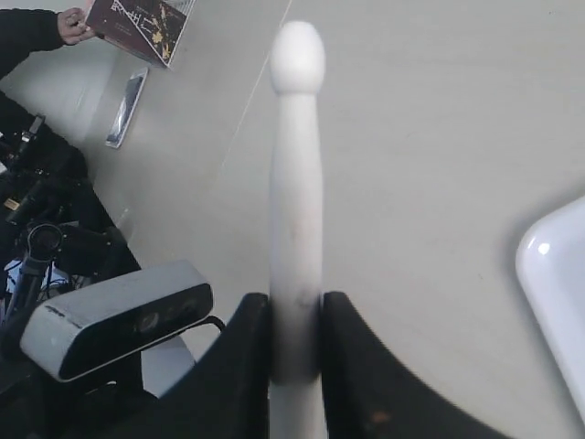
For my depth test, please say which of the surface at x=238, y=383 and the surface at x=183, y=36 is the farther object.
A. the surface at x=238, y=383
B. the surface at x=183, y=36
Answer: B
Determine whether the surface at x=482, y=268 is positioned farther from the camera than the surface at x=161, y=119.
A. Yes
B. No
Answer: B
Tell me if the surface at x=166, y=210 is farther away than the surface at x=530, y=312.
A. Yes
B. No
Answer: A
Is it more than 20 cm from the camera to the surface at x=268, y=373?
A. Yes
B. No
Answer: B
From the surface at x=238, y=383, how far is the surface at x=268, y=373?
A. 5 cm
B. 3 cm
Answer: B
